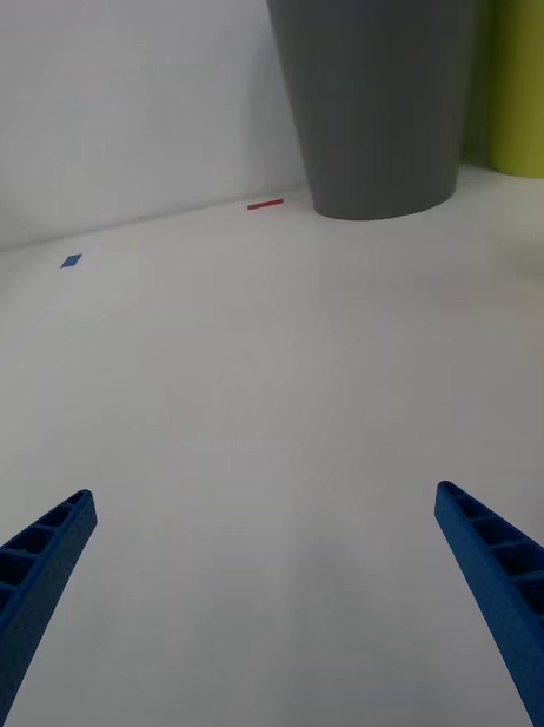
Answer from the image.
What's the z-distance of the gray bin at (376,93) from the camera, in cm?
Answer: 40.0 cm.
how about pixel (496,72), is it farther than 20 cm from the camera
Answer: Yes.
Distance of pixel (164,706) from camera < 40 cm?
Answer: Yes.
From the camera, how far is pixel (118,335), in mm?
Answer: 372 mm.
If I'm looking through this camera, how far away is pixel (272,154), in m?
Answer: 0.590 m.
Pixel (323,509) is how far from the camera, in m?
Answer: 0.202 m.
